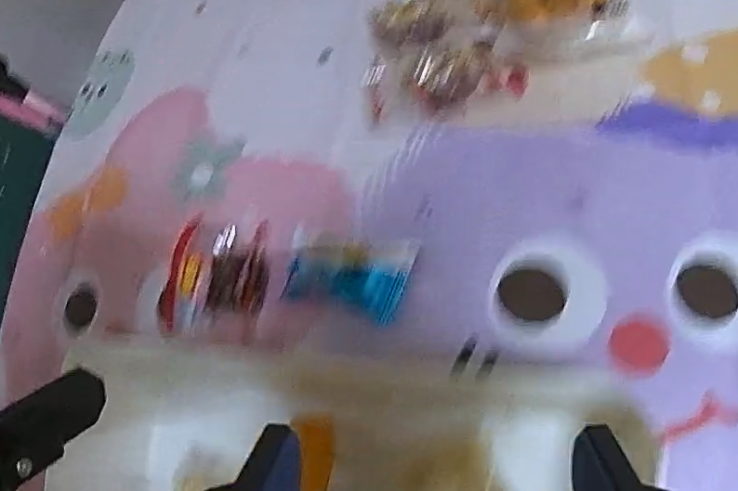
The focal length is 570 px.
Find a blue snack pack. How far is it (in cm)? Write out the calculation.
Pixel: (369, 278)
Endpoints: (293, 255), (406, 287)
Size in the image = sqrt((406 - 293)^2 + (287 - 255)^2) = 117 px
True size ≈ 7.2 cm
Depth = focal length * true size / size in the image = 570 * 7.2 / 117 = 35.1 cm
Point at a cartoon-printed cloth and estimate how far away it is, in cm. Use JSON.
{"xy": [638, 195], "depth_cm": 32.0}
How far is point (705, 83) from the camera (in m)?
0.332
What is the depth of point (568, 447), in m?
0.280
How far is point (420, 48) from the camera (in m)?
0.373
